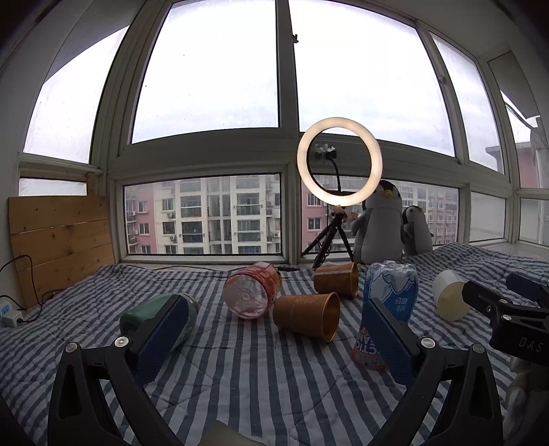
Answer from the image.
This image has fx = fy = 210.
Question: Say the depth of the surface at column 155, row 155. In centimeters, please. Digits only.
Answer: 61.1

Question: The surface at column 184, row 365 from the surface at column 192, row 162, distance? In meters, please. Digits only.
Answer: 0.598

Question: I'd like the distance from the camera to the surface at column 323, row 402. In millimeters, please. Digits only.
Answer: 152

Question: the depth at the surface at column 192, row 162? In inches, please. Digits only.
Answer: 24.5

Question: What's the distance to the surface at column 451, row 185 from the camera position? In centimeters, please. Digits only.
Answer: 71.2

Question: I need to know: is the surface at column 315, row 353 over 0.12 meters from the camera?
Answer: Yep

